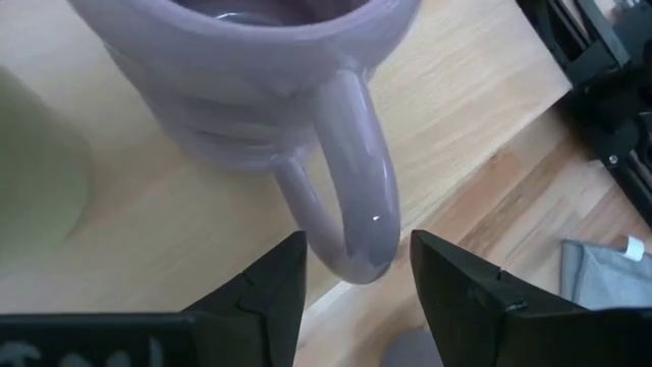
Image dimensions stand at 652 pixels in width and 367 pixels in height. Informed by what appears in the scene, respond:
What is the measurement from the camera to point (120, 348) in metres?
0.036

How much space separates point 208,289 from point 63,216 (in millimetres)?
66

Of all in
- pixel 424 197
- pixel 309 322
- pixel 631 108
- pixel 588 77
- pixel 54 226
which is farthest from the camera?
pixel 588 77

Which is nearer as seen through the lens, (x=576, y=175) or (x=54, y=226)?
(x=54, y=226)

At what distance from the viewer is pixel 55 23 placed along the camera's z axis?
150 mm

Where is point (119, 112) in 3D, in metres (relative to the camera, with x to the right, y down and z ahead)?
(-0.096, -0.033, 0.151)

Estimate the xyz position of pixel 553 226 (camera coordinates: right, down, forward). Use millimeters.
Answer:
(264, 49, 382)

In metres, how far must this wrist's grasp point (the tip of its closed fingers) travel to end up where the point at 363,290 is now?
0.228

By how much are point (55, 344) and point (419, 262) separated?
0.271 feet

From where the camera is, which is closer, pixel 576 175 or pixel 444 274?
pixel 444 274

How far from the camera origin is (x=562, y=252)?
0.377m

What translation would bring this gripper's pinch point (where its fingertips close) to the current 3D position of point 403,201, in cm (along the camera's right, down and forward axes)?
(3.1, -1.0, 7.1)

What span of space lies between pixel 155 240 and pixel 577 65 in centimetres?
48.1

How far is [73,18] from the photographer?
0.152 m

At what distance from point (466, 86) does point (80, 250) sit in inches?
8.57

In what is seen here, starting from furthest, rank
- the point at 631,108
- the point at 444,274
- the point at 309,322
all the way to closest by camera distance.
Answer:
the point at 631,108 → the point at 309,322 → the point at 444,274

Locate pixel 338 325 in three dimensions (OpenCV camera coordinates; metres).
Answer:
(0.011, 0.132, 0.310)

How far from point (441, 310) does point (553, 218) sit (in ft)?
1.254

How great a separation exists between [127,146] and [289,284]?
0.117 metres

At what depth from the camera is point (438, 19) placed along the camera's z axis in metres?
0.202

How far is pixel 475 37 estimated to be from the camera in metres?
0.207

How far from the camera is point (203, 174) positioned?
156 millimetres

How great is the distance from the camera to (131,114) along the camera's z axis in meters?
0.152

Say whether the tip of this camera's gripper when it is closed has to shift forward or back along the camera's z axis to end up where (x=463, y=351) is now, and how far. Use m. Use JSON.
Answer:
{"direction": "back", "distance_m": 0.036}

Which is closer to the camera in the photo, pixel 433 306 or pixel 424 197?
pixel 433 306

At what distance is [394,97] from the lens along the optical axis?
18.7 cm

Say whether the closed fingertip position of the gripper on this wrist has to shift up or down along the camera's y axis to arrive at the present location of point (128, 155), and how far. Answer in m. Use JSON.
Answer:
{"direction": "up", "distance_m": 0.032}
